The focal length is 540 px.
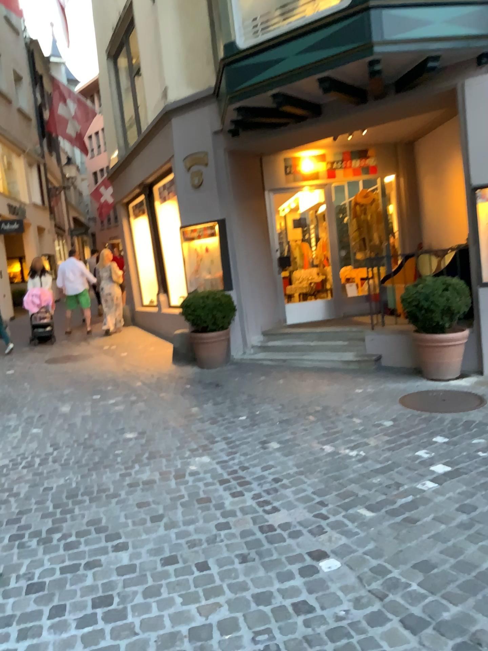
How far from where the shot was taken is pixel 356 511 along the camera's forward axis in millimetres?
2906

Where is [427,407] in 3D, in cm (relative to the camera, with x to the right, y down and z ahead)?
(160, 77, 471)

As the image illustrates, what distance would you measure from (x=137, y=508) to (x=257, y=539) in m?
0.81

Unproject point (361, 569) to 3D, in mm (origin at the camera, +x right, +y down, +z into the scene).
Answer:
(518, 1102, 2377)

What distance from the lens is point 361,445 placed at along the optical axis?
154 inches

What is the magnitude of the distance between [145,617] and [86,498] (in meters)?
1.32

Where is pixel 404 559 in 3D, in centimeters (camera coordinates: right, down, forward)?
(72, 108, 242)

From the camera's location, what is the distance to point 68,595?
2.35m

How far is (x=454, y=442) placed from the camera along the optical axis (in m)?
3.81

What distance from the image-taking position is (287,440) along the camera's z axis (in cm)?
416

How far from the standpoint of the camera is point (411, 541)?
2.56m

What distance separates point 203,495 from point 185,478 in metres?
0.33

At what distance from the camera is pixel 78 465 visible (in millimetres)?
3963

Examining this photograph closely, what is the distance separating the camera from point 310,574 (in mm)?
2377

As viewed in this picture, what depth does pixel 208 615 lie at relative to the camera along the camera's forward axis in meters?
2.16
